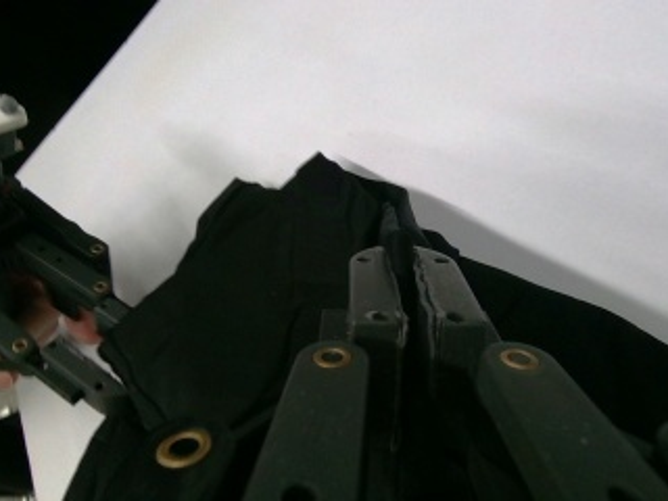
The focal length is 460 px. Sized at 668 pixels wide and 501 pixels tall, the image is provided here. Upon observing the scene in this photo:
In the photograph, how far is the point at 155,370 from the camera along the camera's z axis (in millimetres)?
191

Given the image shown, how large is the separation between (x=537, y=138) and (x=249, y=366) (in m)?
0.145

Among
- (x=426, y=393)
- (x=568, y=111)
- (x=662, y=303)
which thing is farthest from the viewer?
(x=568, y=111)

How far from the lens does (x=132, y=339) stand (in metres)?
0.200

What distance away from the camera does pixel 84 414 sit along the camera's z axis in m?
0.261

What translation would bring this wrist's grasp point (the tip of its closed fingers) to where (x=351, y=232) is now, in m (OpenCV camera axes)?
(-0.006, -0.014, 0.078)

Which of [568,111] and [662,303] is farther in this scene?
[568,111]

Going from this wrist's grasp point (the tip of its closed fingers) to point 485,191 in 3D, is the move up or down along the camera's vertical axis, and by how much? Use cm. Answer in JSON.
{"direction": "up", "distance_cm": 3.0}

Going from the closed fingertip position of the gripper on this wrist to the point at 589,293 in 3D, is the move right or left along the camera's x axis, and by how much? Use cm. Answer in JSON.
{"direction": "right", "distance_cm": 6.5}

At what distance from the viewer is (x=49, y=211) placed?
23.1 centimetres

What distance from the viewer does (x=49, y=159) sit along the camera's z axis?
50.8 centimetres

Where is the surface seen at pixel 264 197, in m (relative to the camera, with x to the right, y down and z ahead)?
(-0.033, -0.026, 0.220)

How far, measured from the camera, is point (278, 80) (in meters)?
0.304

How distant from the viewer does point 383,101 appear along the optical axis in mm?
235

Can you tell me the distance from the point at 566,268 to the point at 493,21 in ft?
0.446

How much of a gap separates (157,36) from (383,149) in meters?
0.382

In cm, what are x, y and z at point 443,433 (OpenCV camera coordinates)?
(1.9, 3.2, 7.8)

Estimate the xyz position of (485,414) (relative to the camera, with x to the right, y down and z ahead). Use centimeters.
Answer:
(2.1, 2.3, 6.3)

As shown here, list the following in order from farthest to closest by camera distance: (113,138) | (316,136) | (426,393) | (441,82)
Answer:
(113,138)
(316,136)
(441,82)
(426,393)

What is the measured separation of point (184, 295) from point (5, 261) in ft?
0.289

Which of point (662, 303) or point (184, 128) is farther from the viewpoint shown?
point (184, 128)

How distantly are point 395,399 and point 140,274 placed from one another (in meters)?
0.251

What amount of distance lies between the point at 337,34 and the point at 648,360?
0.849 ft

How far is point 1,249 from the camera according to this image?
214 millimetres

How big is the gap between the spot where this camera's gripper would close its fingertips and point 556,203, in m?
0.083

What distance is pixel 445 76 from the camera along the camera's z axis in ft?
0.713

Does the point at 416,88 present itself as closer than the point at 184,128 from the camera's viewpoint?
Yes
